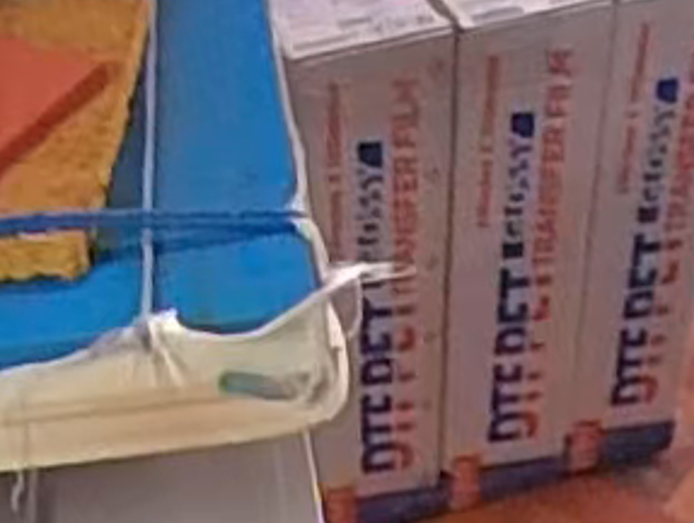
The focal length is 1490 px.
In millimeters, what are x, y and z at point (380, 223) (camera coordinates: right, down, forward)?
(33, -37, 1491)

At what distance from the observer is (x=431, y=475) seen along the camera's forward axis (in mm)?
1746

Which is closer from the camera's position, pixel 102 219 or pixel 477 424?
pixel 102 219

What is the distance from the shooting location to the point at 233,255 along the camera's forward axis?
1.596ft

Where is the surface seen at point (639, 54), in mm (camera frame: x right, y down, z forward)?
(285, -201, 1487)

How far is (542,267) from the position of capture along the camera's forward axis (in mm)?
1613

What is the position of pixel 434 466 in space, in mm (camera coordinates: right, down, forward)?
(102, 239, 1738)

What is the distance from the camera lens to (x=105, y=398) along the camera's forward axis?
1.524 feet

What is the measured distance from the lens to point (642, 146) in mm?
1564

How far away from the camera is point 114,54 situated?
565mm

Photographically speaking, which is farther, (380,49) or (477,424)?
(477,424)

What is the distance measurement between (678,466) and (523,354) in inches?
12.93

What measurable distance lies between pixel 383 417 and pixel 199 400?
1196 millimetres

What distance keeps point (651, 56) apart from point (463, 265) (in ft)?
0.920

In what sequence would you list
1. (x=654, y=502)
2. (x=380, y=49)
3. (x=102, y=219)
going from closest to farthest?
1. (x=102, y=219)
2. (x=380, y=49)
3. (x=654, y=502)

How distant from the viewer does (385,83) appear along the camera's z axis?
138.0 cm

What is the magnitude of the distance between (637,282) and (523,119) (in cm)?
30.2

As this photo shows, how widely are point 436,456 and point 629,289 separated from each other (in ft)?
0.955

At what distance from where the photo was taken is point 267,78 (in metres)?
0.574

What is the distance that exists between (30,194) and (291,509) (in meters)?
0.162

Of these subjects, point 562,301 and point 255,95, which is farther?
point 562,301

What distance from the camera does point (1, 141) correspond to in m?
0.512

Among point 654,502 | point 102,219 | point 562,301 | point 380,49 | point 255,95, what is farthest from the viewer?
point 654,502
